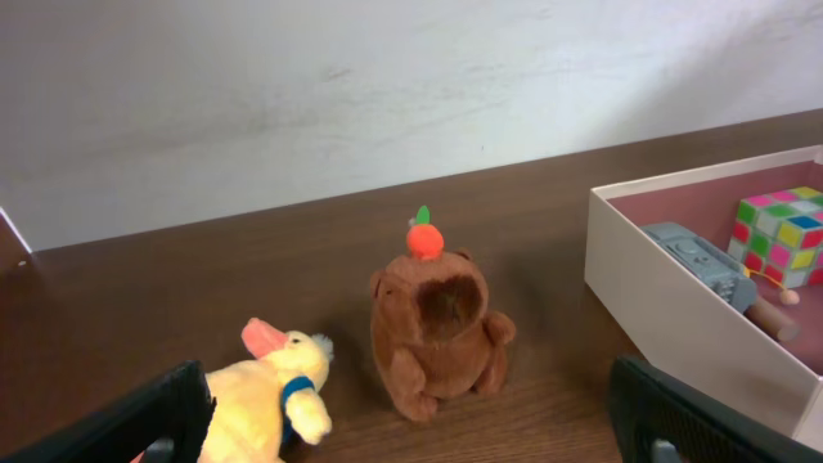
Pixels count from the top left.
- What forward advance puts the fingertips level with the multicoloured cube near (776, 243)? Use centimeters. Tell me briefly.
- About 21.3cm.
- If the gripper moves 10cm in the direction it points, is it still short of the orange tuft near (425, 238), or not?
- yes
- I need the approach-axis distance from the fingertips to the brown plush near (441, 338). Use centimeters. Tell me briefly.
- Approx. 12.4cm.
- With respect to the gripper, is the brown plush near (441, 338) located on the left or on the right? Tell me briefly.
- Right, no doubt.
